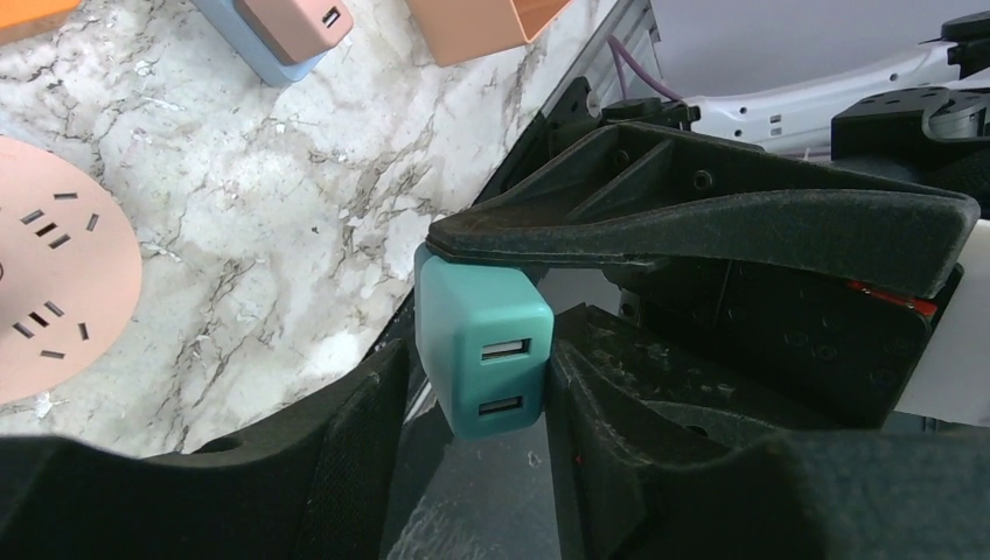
The plug: how wide in millimeters?
Answer:
roughly 36 mm
I want to know how far the plug is from the camera. Report lengths in millimeters.
Answer:
roughly 118 mm
